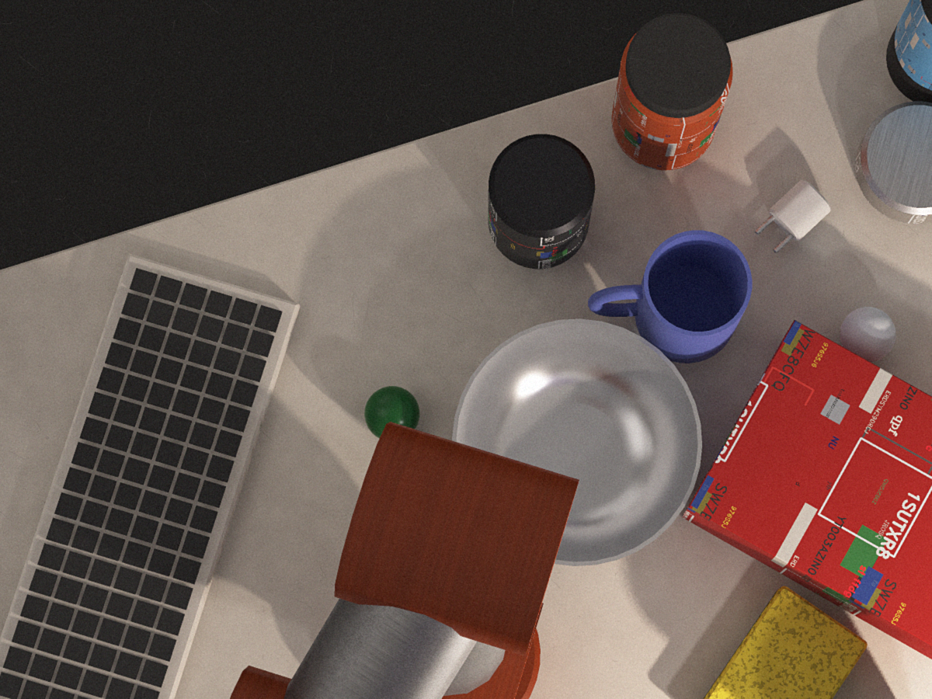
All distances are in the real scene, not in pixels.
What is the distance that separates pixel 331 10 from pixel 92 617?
3.063 feet

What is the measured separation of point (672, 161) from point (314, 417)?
318 millimetres

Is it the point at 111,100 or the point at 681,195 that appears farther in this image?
the point at 111,100

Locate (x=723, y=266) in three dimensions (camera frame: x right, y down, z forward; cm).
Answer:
(18.4, -5.9, 181.5)

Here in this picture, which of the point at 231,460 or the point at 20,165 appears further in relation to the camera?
the point at 20,165

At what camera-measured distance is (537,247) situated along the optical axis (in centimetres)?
178.7

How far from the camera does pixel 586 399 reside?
6.032 feet

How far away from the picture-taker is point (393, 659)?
4.203ft

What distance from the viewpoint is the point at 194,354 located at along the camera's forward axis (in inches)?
72.20

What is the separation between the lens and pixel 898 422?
70.01 inches

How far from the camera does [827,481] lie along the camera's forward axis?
1.771 m

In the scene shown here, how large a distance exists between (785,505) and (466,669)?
32.8 cm

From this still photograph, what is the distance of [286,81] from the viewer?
2.544m

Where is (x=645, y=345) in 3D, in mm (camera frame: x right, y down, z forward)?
(126, -3, 1794)

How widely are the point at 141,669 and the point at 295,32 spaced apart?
935 millimetres

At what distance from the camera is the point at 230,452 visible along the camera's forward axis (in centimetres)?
182.1

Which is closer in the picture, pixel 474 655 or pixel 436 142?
pixel 474 655
